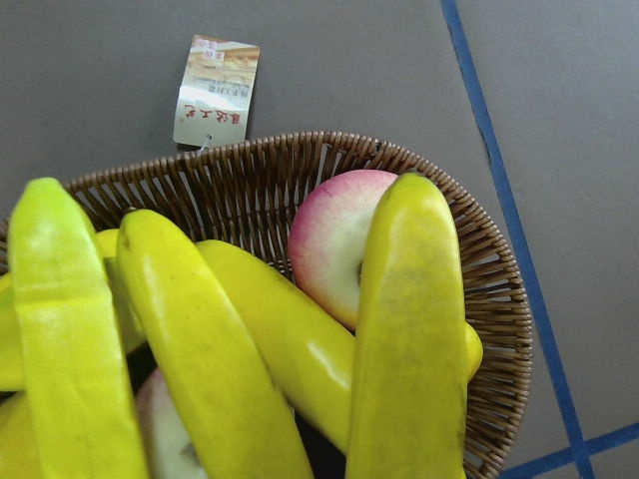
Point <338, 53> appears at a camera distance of 29.7 cm.
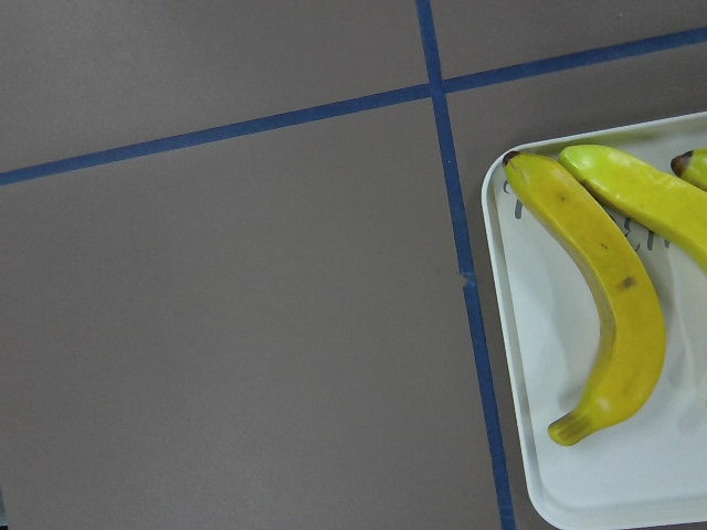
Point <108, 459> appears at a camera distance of 40.3 cm.
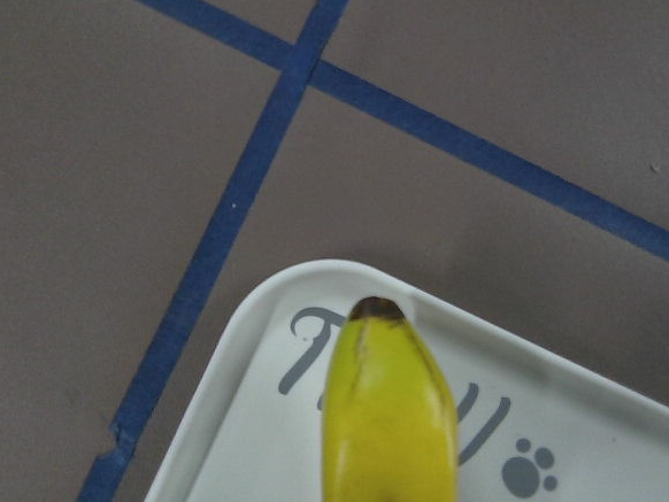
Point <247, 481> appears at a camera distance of 16.8 cm.
